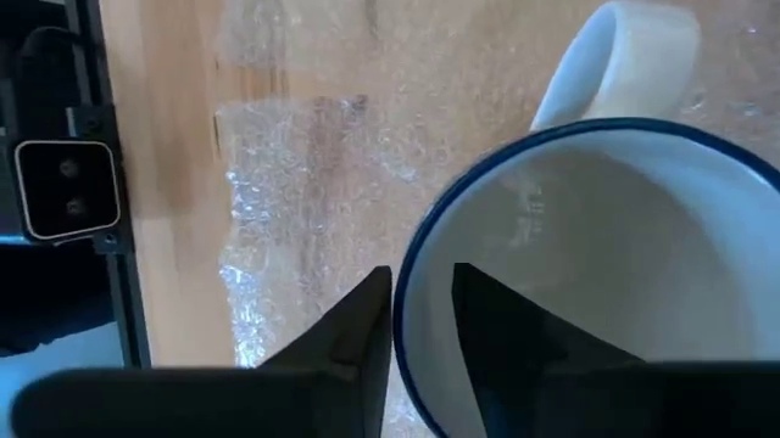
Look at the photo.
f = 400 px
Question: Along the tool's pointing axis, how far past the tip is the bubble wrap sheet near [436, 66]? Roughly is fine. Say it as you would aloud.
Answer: eighty-nine millimetres

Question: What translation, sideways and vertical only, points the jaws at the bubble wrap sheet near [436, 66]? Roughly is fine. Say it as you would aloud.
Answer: ten millimetres right / fifty-eight millimetres up

